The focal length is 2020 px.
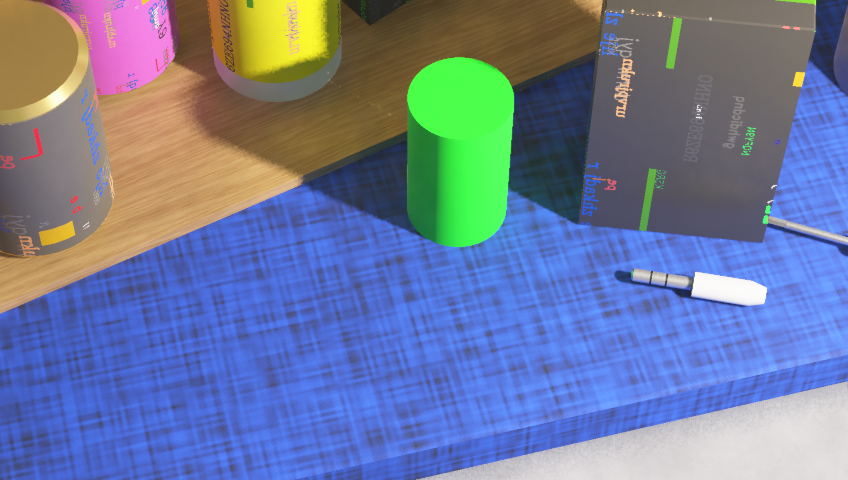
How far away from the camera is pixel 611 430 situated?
958 mm

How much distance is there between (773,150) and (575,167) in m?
0.121

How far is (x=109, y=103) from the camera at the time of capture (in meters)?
1.033

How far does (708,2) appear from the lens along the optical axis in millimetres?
875

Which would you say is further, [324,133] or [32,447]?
[324,133]

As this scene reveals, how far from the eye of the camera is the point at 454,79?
0.943m

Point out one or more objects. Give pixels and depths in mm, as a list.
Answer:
- plug [707,286]: 965 mm
- box [693,113]: 920 mm

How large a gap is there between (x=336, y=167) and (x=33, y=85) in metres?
0.180

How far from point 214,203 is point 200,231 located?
15 mm

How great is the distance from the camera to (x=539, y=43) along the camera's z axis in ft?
3.478

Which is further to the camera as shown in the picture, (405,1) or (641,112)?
(405,1)

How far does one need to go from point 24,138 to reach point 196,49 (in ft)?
0.574

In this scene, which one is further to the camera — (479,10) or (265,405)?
(479,10)

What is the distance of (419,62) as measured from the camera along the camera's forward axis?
1.052 metres

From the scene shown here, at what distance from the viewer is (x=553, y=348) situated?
37.67 inches

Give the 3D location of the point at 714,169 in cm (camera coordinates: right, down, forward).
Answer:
(13.7, -3.3, 95.1)

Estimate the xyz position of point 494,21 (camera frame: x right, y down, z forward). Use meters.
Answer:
(0.037, -0.116, 1.069)

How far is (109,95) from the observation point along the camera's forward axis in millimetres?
1031
